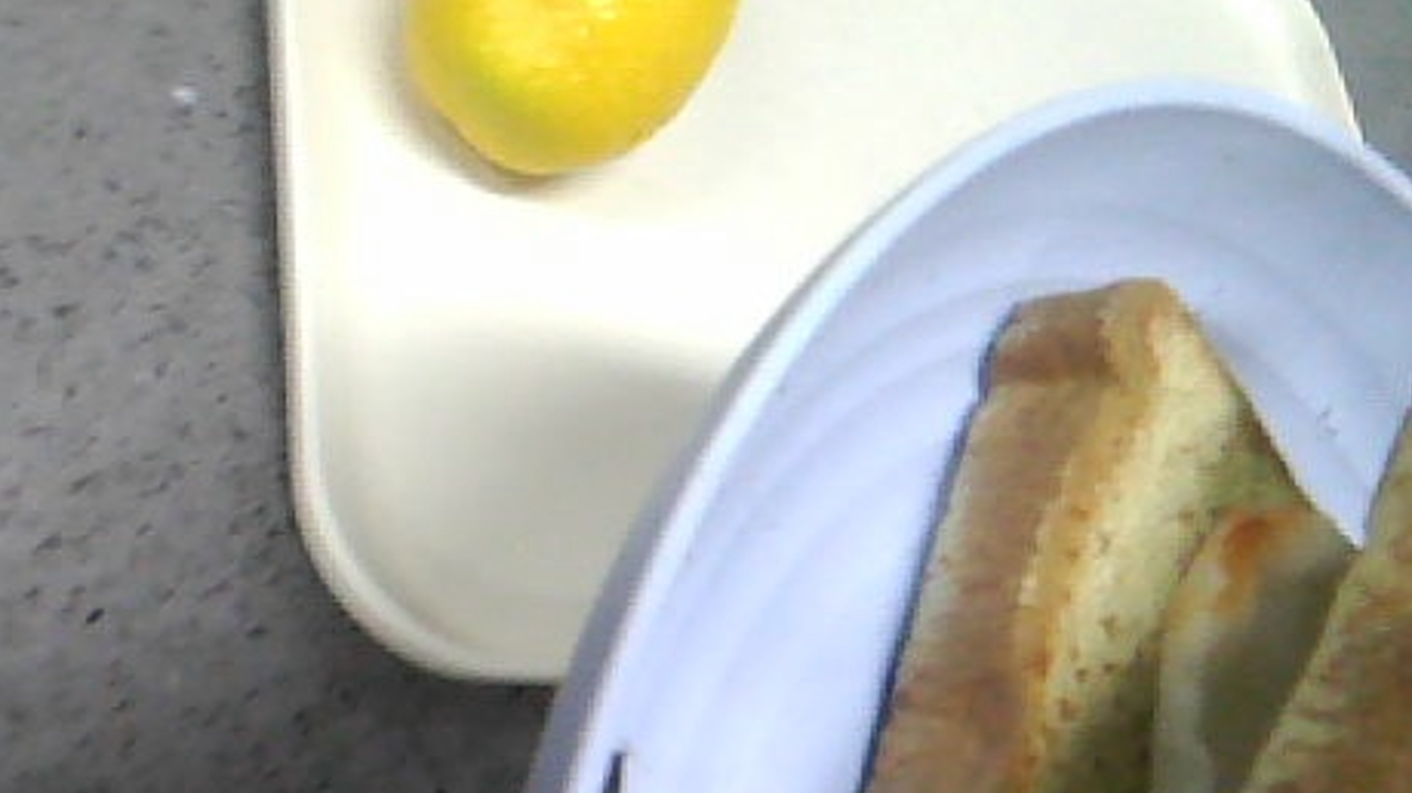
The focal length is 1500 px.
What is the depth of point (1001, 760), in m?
0.16
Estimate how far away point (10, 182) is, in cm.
25.1
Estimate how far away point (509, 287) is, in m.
0.30
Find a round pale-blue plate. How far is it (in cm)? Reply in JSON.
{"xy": [779, 560], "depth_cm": 16.6}
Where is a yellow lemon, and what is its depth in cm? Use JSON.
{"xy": [567, 41], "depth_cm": 27.0}
